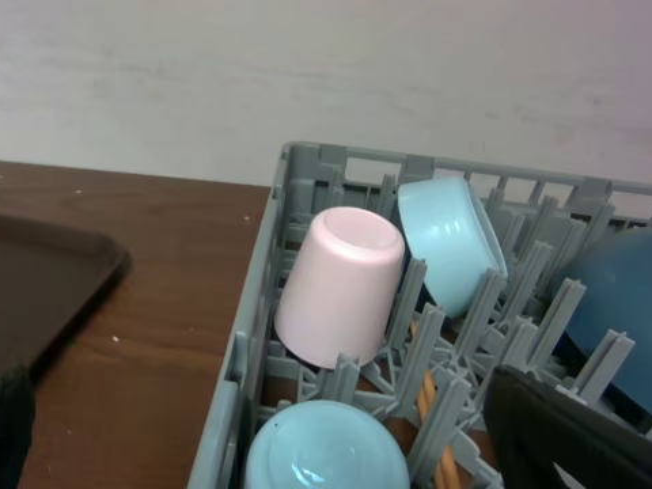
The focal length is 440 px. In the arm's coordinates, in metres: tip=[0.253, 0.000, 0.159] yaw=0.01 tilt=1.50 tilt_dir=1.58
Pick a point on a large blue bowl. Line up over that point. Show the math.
Large blue bowl: at (637, 269)
Spot straight below the gripper: below the picture
Gap right in the picture ≈ 0.260 m
Gap up in the picture ≈ 0.190 m
Picture right, in the arm's axes = (cos(yaw), sin(yaw)) = (cos(0.01), sin(0.01)) = (1.000, 0.010)
Picture up, in the arm's axes = (-sin(yaw), cos(yaw)) = (-0.010, 1.000)
Move = gap right * picture right + gap up * picture up = 0.260 * (1.000, 0.010) + 0.190 * (-0.010, 1.000) = (0.258, 0.193) m
New position = tip + move = (0.253, 0.000) + (0.258, 0.193) = (0.511, 0.193) m
Length of the move = sqrt(0.258^2 + 0.193^2) = 0.322 m
Lined up before the move (within 0.02 m)? 0.322 >= 0.02, so no
